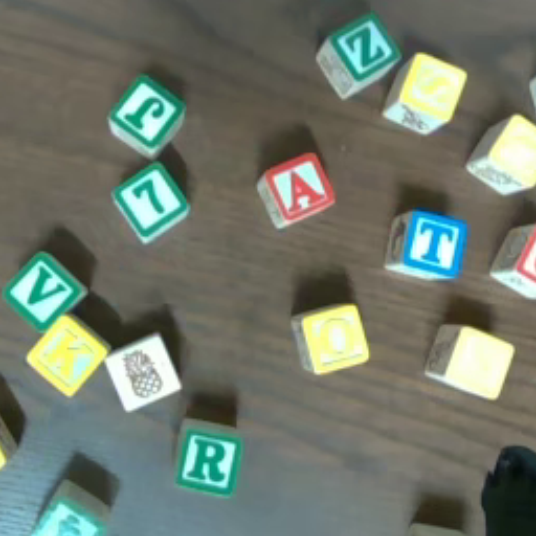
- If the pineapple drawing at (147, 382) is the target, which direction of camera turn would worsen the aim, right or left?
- Right.
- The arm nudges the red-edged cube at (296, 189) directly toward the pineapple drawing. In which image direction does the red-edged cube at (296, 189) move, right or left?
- Left.
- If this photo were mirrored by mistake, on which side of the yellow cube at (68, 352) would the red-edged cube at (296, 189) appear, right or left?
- Left.
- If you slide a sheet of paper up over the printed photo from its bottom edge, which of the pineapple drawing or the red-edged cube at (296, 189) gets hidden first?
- The pineapple drawing.
